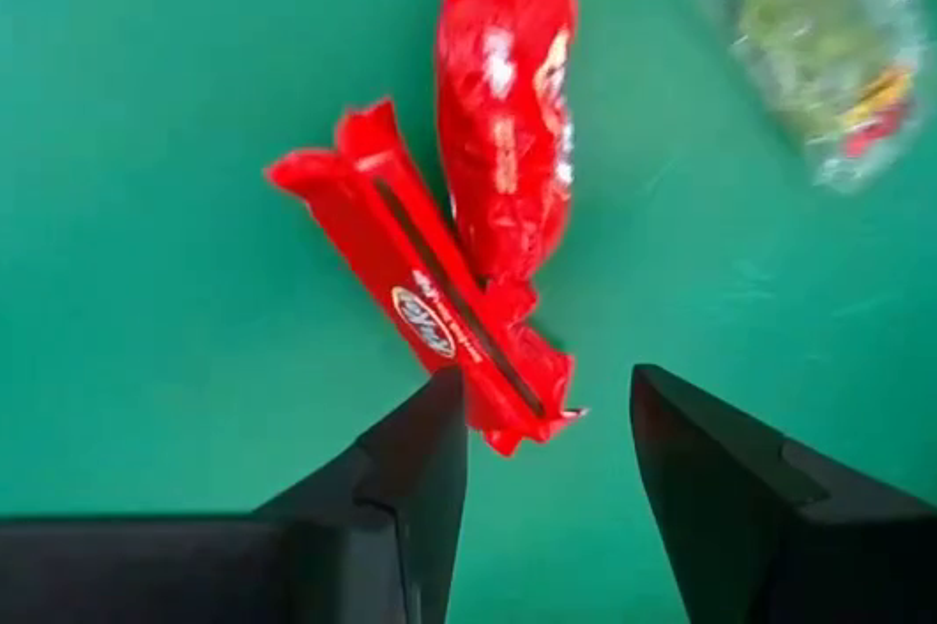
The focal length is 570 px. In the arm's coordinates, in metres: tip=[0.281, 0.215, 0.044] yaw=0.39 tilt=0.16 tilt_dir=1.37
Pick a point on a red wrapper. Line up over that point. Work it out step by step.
Red wrapper: at (358, 184)
Where the gripper would land: (527, 360)
Gap right in the image ≈ -0.037 m
Gap up in the image ≈ 0.040 m
Image right, in the arm's axes = (cos(yaw), sin(yaw)) = (cos(0.39), sin(0.39)) = (0.925, 0.380)
Image up, in the arm's axes = (-sin(yaw), cos(yaw)) = (-0.380, 0.925)
Move = gap right · image right + gap up · image up = -0.037 · (0.925, 0.380) + 0.040 · (-0.380, 0.925) = (-0.049, 0.023) m
New position = tip + move = (0.281, 0.215) + (-0.049, 0.023) = (0.232, 0.238) m
Distance to move = √((-0.049)² + 0.023²) = 0.054 m
Lined up to begin with (within 0.02 m)? 0.054 ≥ 0.02, so no
